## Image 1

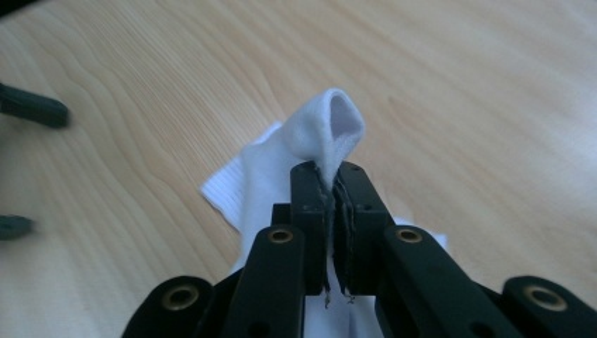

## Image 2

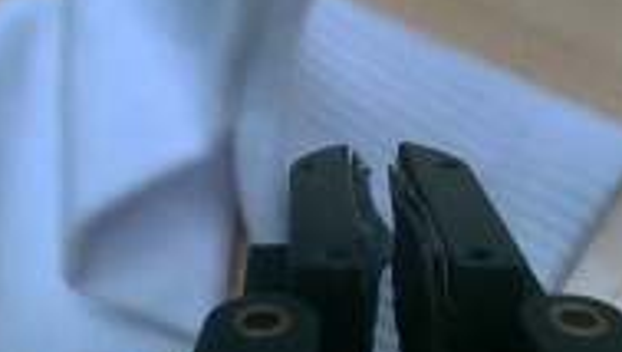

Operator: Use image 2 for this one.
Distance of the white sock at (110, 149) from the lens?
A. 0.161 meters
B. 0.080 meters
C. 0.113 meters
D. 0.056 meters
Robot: C. 0.113 meters
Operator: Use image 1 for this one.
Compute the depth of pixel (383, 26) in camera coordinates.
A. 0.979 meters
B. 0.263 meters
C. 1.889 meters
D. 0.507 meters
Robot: B. 0.263 meters
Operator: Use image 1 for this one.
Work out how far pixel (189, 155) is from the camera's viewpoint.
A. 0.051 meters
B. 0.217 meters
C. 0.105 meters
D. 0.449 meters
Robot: B. 0.217 meters
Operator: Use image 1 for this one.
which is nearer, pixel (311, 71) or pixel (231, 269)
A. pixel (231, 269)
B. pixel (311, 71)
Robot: A. pixel (231, 269)
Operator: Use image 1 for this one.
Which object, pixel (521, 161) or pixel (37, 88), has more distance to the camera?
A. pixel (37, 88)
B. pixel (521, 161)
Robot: A. pixel (37, 88)
